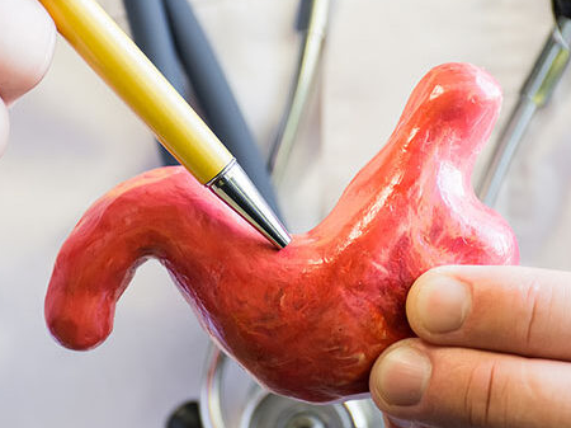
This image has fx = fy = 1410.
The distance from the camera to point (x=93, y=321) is 25.3 centimeters.
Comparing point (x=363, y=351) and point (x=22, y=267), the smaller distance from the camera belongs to point (x=363, y=351).
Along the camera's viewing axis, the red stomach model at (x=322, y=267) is 24.9 centimeters out.
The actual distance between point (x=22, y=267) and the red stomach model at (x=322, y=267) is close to 12.3 centimeters.
